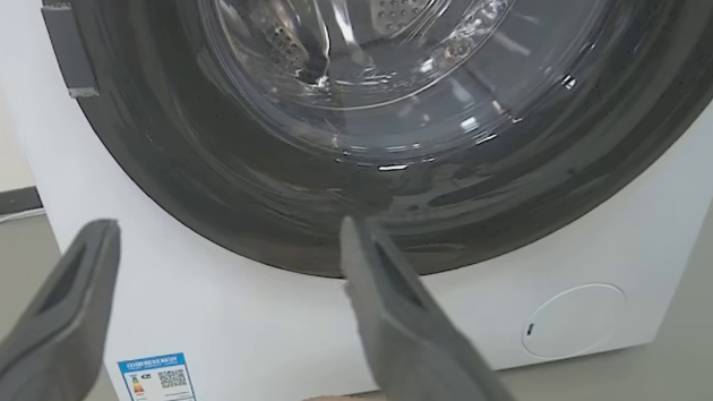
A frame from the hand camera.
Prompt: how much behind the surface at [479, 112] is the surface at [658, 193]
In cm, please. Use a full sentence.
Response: Seen from the camera, the surface at [658, 193] lies further off than the surface at [479, 112] by about 9.8cm.

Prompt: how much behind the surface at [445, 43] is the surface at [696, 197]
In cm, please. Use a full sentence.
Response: Seen from the camera, the surface at [696, 197] lies further off than the surface at [445, 43] by about 11.6cm.

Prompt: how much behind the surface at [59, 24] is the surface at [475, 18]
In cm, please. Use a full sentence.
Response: Seen from the camera, the surface at [475, 18] lies further off than the surface at [59, 24] by about 15.5cm.

